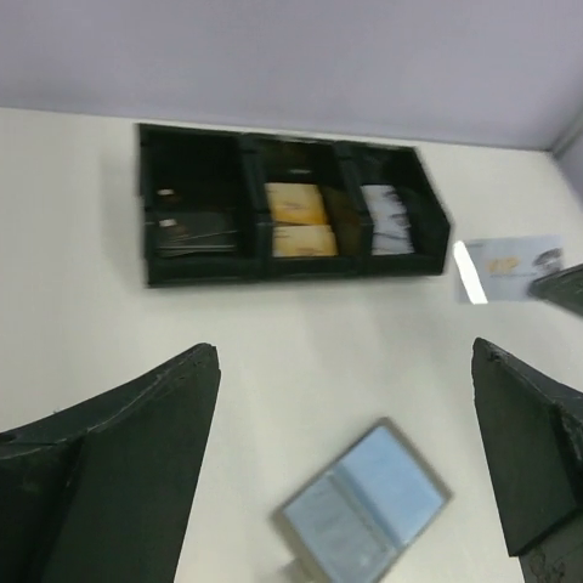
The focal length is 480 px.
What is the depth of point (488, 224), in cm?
74.5
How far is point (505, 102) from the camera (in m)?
0.820
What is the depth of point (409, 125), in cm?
79.4
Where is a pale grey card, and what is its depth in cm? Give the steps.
Position in the image: (510, 261)
Edge pixels: (477, 271), (561, 266)
Size in pixels = sqrt((561 - 477)^2 + (271 - 266)^2) = 84 px
Real size ≈ 6.6 cm
Distance = focal length * real size / size in pixels = 480 * 6.6 / 84 = 37.7 cm
